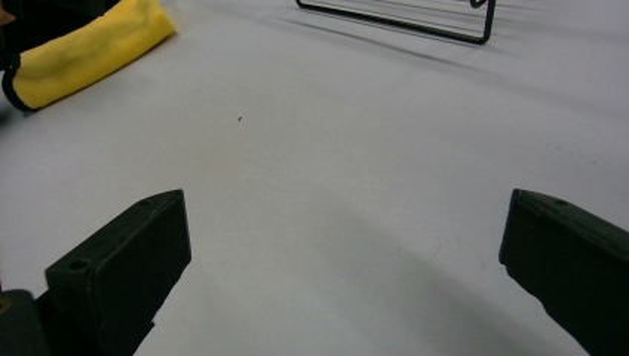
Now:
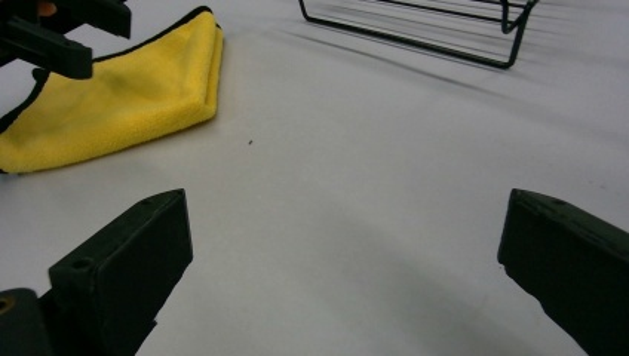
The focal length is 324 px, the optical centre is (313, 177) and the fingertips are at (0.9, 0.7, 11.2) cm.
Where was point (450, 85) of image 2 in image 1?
[428, 61]
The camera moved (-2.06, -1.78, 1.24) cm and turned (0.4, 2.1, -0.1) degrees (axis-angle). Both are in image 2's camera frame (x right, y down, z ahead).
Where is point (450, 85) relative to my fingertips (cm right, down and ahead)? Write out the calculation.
Same point in image 1: (428, 61)
Lens distortion: small
With the camera's turn undone = (428, 61) rotated by (-0.4, -2.1, 0.1) degrees = (415, 65)
Parallax in x = 415 - 450 = -35 px
Pixels from centre = 415 - 313 = 102 px
Depth = (focal length × move right - pixels from centre × move ahead) / parallax = (324 × (-2.06) - 102 × 1.24) / (-35) = (-667.44 - 126.48) / (-35) = -793.92 / (-35) = 22.7 cm
Right of the camera = (x - centre x) × depth / focal length = (450 - 313) × 22.7 / 324 = 9.6 cm
Down from the camera = (y - centre y) × depth / focal length = (85 - 177) × 22.7 / 324 = -6.4 cm
Offset = (right, down, depth) - fingertips = (9.6, -6.4, 22.7) - (0.9, 0.7, 11.2) = (8.7, -7.1, 11.5) cm
Is that point where the fingertips would close? no
